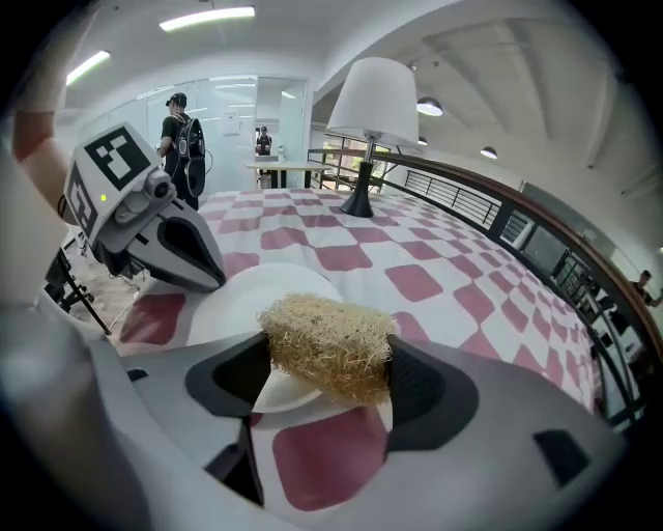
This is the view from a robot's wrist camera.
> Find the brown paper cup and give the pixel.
not found
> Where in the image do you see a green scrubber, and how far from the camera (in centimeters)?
can't see any green scrubber
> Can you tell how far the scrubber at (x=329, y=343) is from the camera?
roughly 6.7 cm
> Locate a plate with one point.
(x=249, y=302)
